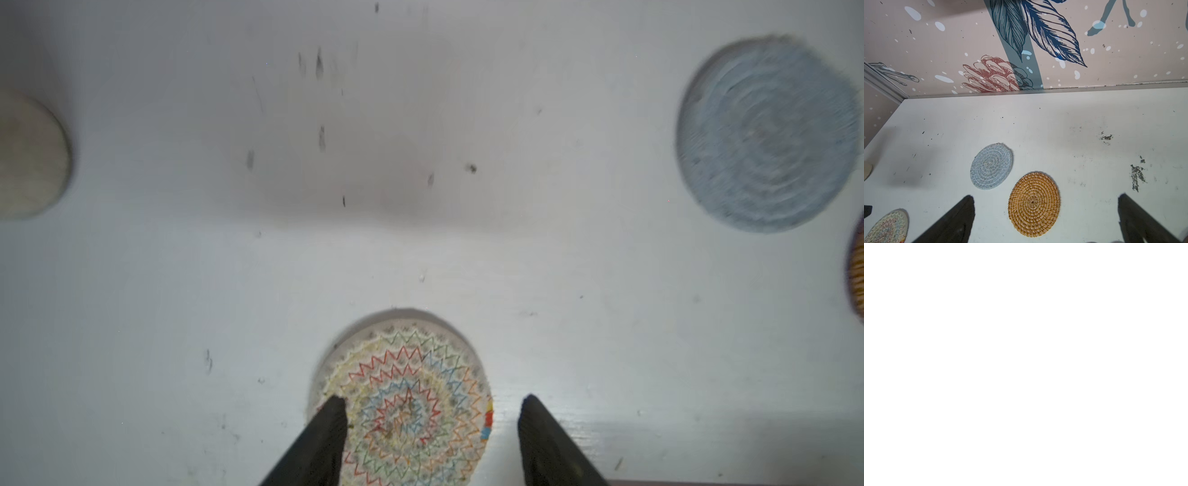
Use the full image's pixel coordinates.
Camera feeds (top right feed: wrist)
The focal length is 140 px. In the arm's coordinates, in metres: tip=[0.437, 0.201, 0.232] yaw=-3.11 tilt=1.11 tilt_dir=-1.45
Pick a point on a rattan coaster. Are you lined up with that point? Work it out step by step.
Rattan coaster: at (1034, 204)
Where the gripper would land if it went straight down: (1067, 223)
Gap right in the picture: about -0.063 m
Gap up in the picture: about 0.029 m
Picture right, in the arm's axes = (cos(yaw), sin(yaw)) = (cos(-3.11), sin(-3.11)) = (-1.000, -0.032)
Picture up, in the arm's axes = (-sin(yaw), cos(yaw)) = (0.032, -1.000)
Move = gap right * picture right + gap up * picture up = -0.063 * (-1.000, -0.032) + 0.029 * (0.032, -1.000) = (0.064, -0.027) m
Goal = tip + move = (0.437, 0.201) + (0.064, -0.027) = (0.501, 0.174) m
Length of the move = sqrt(0.064^2 + (-0.027)^2) = 0.069 m
Lined up (within 0.02 m)? 0.069 >= 0.02, so no
